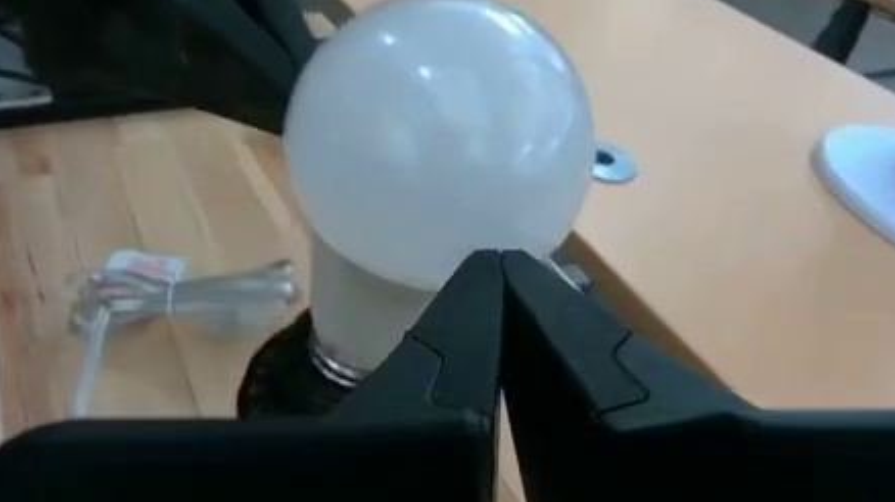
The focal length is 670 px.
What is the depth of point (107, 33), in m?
0.154
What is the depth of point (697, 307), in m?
0.507
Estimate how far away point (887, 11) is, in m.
1.270
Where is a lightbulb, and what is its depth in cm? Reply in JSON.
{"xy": [438, 119], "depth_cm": 12.5}
